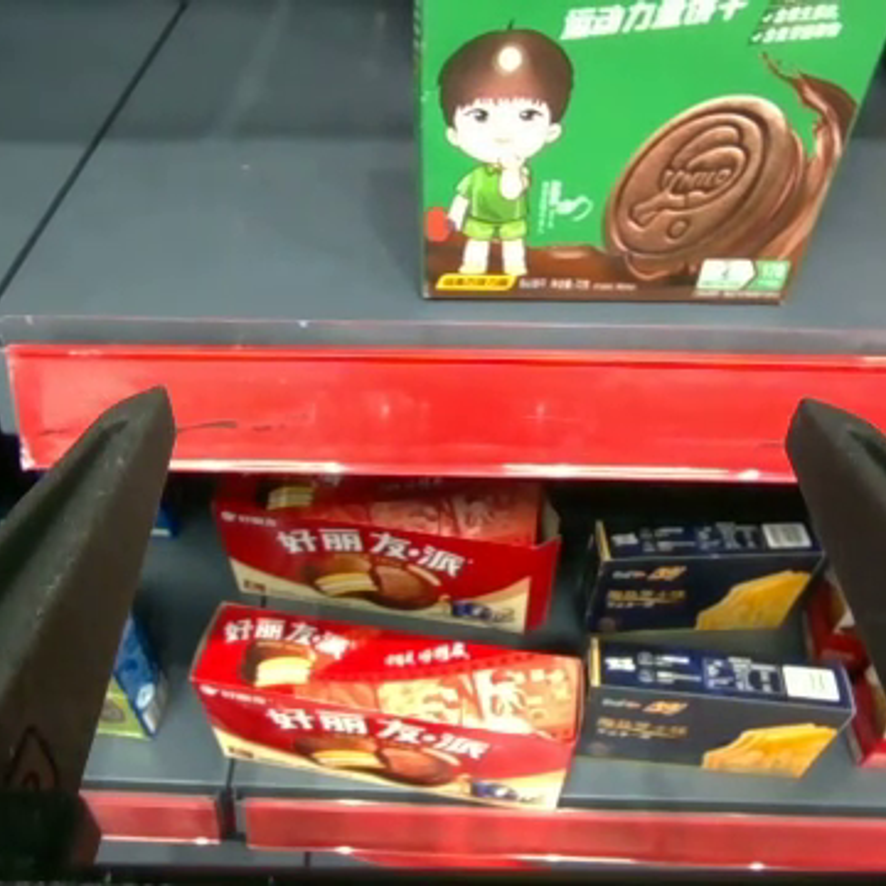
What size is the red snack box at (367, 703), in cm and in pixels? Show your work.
Physical size ≈ 23.1 cm
Endpoints: (193, 676), (574, 737)
Size in pixels = sqrt((574 - 193)^2 + (737 - 676)^2) = 386 px
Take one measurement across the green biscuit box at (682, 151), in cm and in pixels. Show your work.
Physical size ≈ 11.0 cm
Endpoints: (422, 151), (842, 151)
Size in pixels = 842 - 422 = 420 px
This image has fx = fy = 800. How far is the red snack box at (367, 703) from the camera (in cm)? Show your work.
Depth = focal length * physical size / size in pixels = 800 * 23.1 / 386 = 47.9 cm
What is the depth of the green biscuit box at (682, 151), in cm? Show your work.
Depth = focal length * physical size / size in pixels = 800 * 11.0 / 420 = 21.0 cm
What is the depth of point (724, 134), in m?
0.206
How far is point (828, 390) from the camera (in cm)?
24.1
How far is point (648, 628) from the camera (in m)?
0.607
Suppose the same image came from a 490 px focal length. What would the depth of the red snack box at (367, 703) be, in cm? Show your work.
Depth = focal length * physical size / size in pixels = 490 * 23.1 / 386 = 29.3 cm
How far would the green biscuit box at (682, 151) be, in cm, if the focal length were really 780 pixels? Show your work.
Depth = focal length * physical size / size in pixels = 780 * 11.0 / 420 = 20.4 cm
